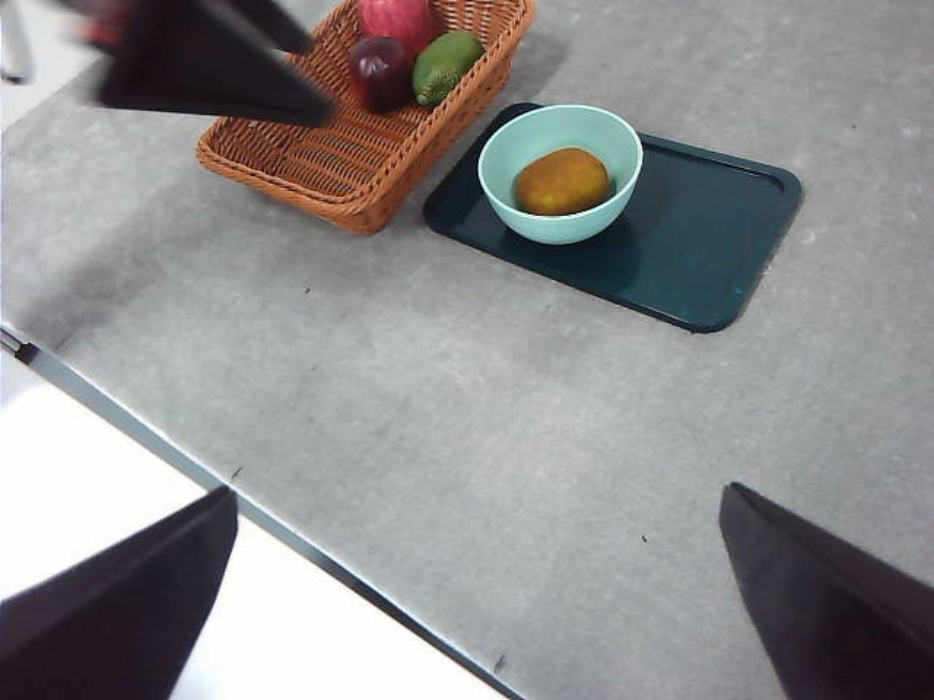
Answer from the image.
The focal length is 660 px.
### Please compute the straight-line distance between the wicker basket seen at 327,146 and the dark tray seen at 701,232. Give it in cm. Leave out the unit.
34.5

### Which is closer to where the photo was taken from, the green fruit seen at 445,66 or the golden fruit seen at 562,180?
golden fruit

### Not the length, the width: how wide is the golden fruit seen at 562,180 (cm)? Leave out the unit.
6.9

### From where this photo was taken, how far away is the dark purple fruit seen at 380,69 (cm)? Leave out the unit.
58.5

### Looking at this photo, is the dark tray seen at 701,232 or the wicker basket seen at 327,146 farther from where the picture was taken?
wicker basket

